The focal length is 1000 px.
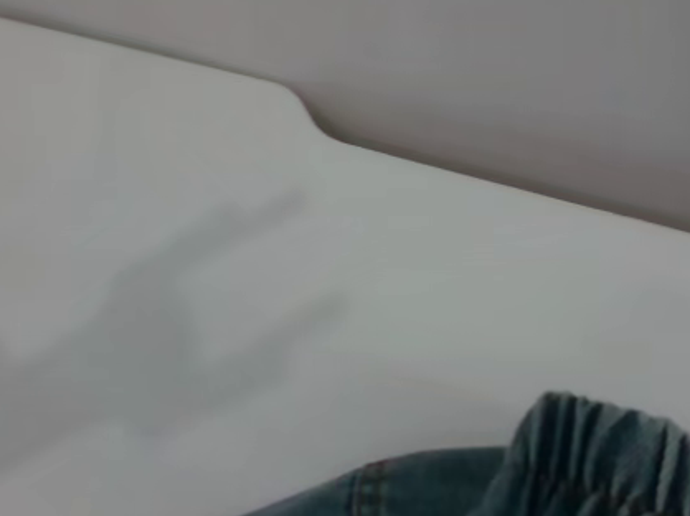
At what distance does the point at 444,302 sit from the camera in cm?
36.4

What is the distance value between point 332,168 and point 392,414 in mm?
133

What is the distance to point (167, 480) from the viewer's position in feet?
1.16

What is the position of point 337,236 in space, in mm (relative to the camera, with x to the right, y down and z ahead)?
(-3, -9, 405)

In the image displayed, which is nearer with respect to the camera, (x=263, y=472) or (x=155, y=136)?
(x=263, y=472)

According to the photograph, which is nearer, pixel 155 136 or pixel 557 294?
pixel 557 294

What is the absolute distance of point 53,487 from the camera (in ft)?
1.21

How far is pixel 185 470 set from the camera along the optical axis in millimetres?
352

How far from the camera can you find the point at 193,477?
0.35m

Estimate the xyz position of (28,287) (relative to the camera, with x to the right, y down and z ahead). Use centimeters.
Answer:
(-13.8, 1.3, 44.7)

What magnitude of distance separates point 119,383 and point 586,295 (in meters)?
0.18

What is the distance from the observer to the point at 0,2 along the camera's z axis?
585 mm

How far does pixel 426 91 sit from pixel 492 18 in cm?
6.3

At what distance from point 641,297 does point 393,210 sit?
0.11 metres

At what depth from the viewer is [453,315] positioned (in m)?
0.36

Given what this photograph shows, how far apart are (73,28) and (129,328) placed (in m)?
0.22

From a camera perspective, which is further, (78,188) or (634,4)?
(78,188)

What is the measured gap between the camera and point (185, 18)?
18.71 inches

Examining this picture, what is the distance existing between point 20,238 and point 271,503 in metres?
0.21

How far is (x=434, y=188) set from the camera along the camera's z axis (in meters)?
0.41

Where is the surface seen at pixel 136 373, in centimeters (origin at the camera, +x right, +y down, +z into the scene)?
(-8.1, 4.5, 39.2)
